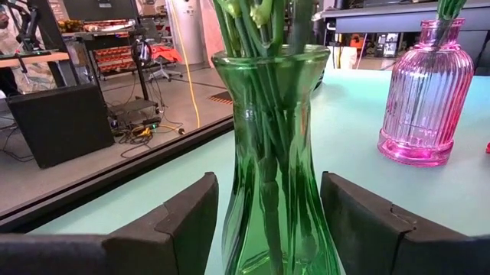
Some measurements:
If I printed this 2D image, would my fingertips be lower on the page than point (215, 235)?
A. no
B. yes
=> A
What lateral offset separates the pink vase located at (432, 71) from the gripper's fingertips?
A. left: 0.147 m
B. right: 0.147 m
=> B
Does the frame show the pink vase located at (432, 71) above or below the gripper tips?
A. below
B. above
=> B
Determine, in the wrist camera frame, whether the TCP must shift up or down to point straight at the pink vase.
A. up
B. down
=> A
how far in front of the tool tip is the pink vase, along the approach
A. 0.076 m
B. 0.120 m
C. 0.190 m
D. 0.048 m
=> B
